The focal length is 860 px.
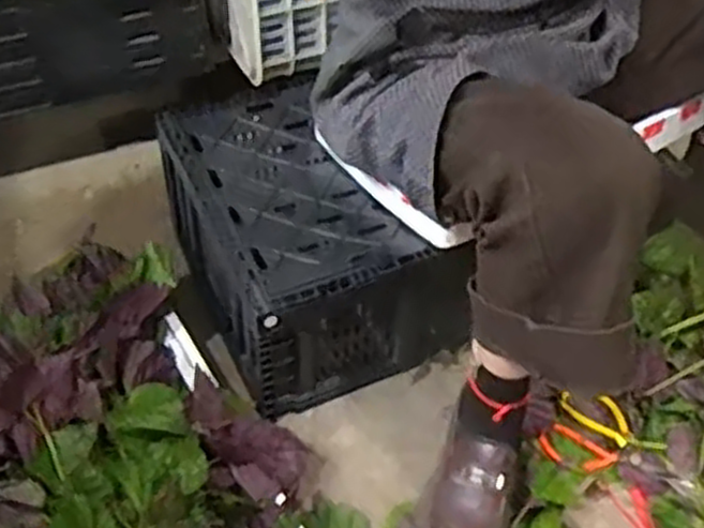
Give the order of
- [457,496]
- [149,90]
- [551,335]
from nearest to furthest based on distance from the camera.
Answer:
[551,335] → [457,496] → [149,90]

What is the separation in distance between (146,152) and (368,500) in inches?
28.04

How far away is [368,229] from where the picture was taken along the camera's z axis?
1.050 metres

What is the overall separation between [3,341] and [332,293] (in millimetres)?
359

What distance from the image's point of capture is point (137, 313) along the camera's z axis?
0.996 m

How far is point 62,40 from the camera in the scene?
1182 mm

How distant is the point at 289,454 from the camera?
994 mm

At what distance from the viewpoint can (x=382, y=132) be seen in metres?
0.944

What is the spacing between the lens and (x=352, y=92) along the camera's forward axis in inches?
38.99

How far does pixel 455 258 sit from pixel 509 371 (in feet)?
0.530

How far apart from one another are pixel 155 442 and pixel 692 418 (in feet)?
2.181

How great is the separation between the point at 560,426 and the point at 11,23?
2.906 feet

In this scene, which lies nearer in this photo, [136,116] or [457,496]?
[457,496]

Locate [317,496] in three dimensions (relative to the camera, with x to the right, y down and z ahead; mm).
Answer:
(-42, 271, 1013)

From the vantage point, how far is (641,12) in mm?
1082

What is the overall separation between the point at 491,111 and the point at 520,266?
0.505 ft

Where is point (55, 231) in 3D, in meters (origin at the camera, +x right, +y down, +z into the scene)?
(-0.471, -0.052, 1.340)

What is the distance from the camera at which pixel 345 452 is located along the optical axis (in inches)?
42.09

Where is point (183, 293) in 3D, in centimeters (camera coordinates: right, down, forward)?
(-23.6, 4.1, 119.3)

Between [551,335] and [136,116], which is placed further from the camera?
[136,116]

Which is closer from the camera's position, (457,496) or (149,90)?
(457,496)

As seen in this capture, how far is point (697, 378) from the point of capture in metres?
1.130

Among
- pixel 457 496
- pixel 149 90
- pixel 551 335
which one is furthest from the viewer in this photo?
pixel 149 90
